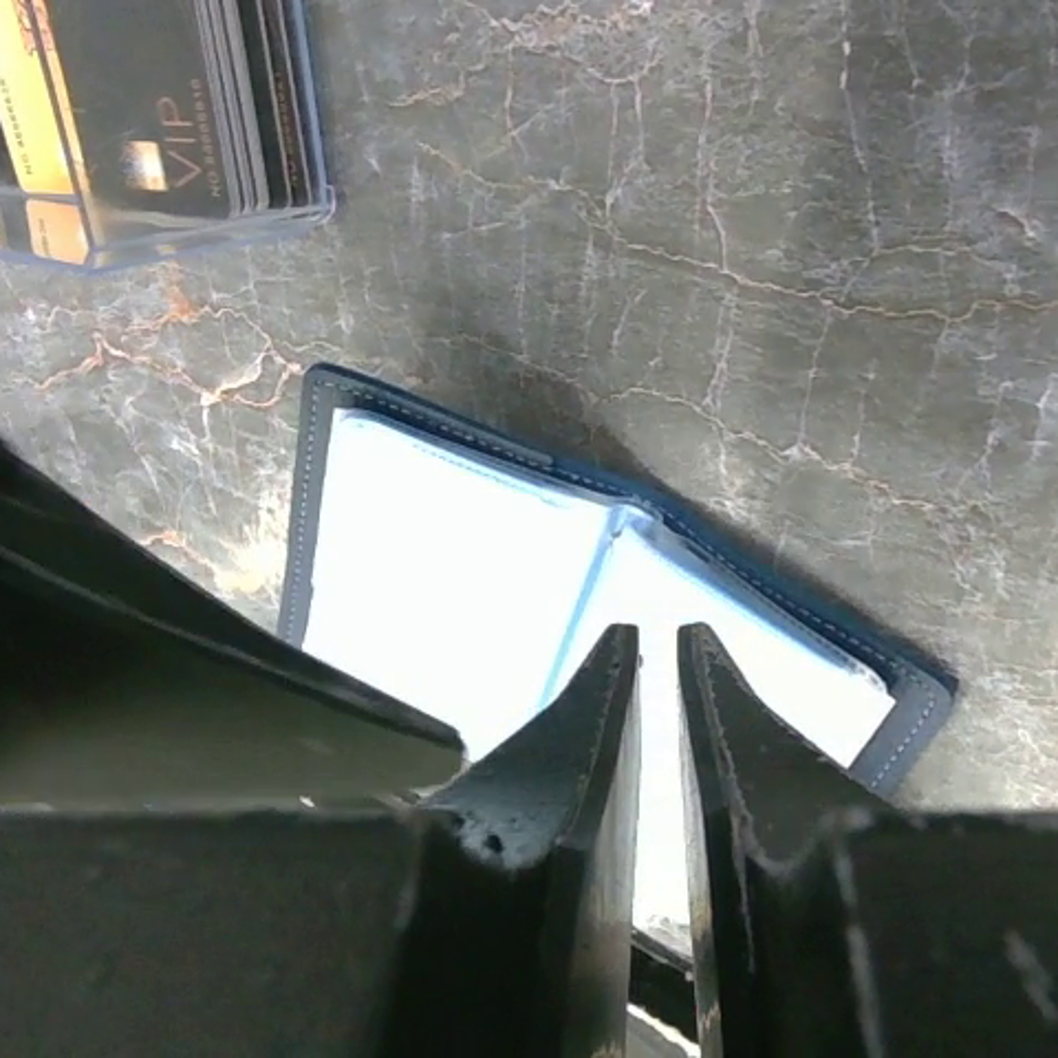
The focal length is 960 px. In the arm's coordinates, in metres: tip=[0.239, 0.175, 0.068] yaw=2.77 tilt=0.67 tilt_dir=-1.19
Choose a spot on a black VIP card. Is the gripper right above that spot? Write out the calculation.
Black VIP card: at (131, 45)
Spot straight below the gripper: (802, 511)
Gap right in the image ≈ -0.172 m
Gap up in the image ≈ 0.093 m
Image right, in the arm's axes = (cos(yaw), sin(yaw)) = (cos(2.77), sin(2.77)) = (-0.932, 0.363)
Image up, in the arm's axes = (-sin(yaw), cos(yaw)) = (-0.363, -0.932)
Move = gap right × image right + gap up × image up = -0.172 × (-0.932, 0.363) + 0.093 × (-0.363, -0.932) = (0.127, -0.149) m
Target = tip + move = (0.239, 0.175) + (0.127, -0.149) = (0.366, 0.026) m
Length of the move = √(0.127² + (-0.149)²) = 0.196 m
Lined up (within 0.02 m)? 0.196 ≥ 0.02, so no
